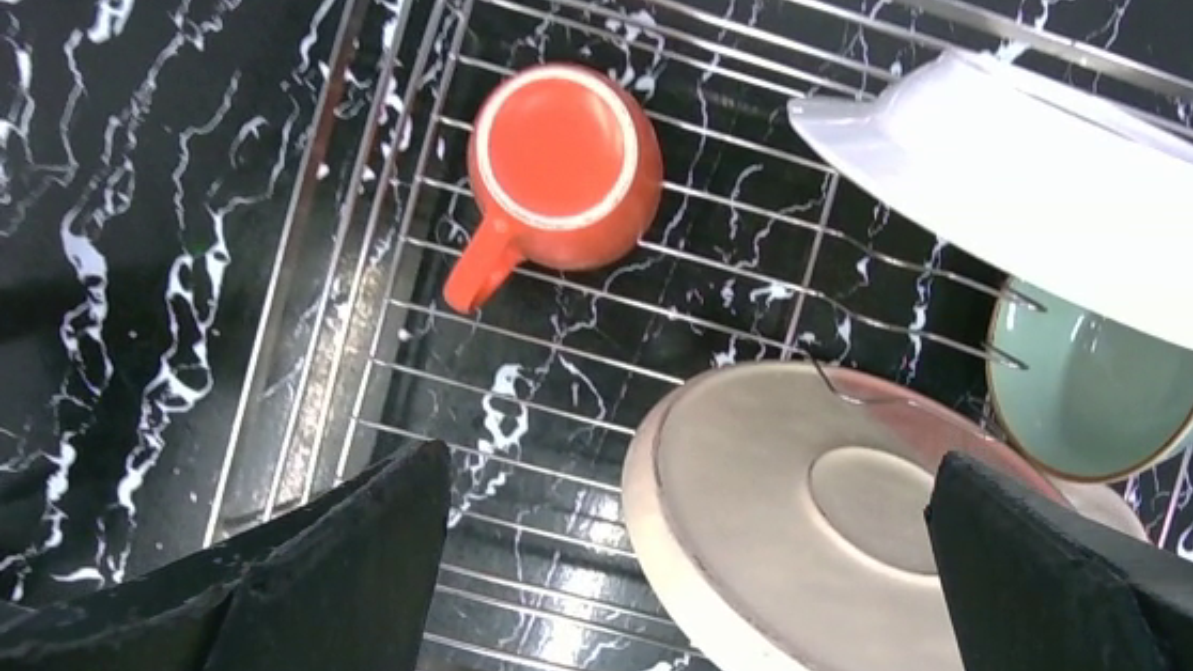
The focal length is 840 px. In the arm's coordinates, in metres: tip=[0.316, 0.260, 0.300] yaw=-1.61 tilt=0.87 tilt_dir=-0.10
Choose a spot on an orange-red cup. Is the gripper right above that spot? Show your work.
Orange-red cup: at (563, 154)
Spot straight below the gripper: (656, 410)
Gap right in the picture ≈ -0.033 m
Gap up in the picture ≈ 0.094 m
Picture right, in the arm's axes = (cos(yaw), sin(yaw)) = (cos(-1.61), sin(-1.61)) = (-0.039, -0.999)
Picture up, in the arm's axes = (-sin(yaw), cos(yaw)) = (0.999, -0.039)
Move = gap right · picture right + gap up · picture up = -0.033 · (-0.039, -0.999) + 0.094 · (0.999, -0.039) = (0.095, 0.029) m
New position = tip + move = (0.316, 0.260) + (0.095, 0.029) = (0.411, 0.289) m
Distance to move = √(0.095² + 0.029²) = 0.099 m
Lined up (within 0.02 m)? 0.099 ≥ 0.02, so no
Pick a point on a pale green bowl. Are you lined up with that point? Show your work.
Pale green bowl: at (1114, 400)
Spot straight below the gripper: (656, 410)
Gap right in the picture ≈ 0.203 m
Gap up in the picture ≈ 0.000 m
Picture right, in the arm's axes = (cos(yaw), sin(yaw)) = (cos(-1.61), sin(-1.61)) = (-0.039, -0.999)
Picture up, in the arm's axes = (-sin(yaw), cos(yaw)) = (0.999, -0.039)
Move = gap right · picture right + gap up · picture up = 0.203 · (-0.039, -0.999) + 0.000 · (0.999, -0.039) = (-0.008, -0.203) m
New position = tip + move = (0.316, 0.260) + (-0.008, -0.203) = (0.308, 0.057) m
Distance to move = √((-0.008)² + (-0.203)²) = 0.203 m
Lined up (within 0.02 m)? 0.203 ≥ 0.02, so no
